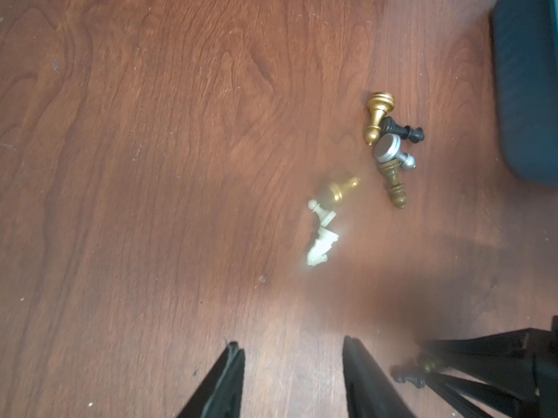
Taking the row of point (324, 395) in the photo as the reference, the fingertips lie above it.
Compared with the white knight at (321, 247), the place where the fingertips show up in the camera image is lower.
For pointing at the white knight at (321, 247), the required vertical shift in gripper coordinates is down.
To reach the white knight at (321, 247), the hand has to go right.
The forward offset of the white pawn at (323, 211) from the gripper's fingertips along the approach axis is 11.8 cm.
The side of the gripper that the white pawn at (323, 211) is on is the right.
